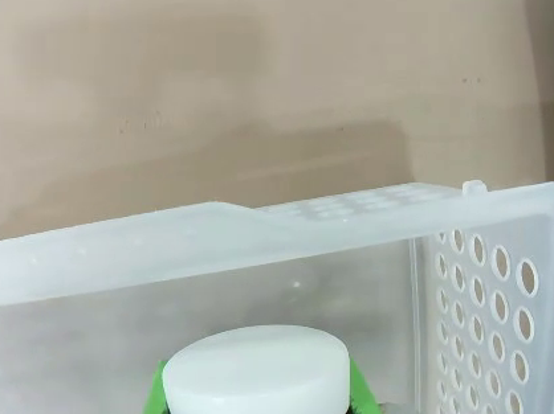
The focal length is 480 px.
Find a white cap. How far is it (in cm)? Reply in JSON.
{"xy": [256, 386], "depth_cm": 11.6}
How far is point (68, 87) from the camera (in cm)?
14.4
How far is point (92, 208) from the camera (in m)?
0.155
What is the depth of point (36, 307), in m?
0.165
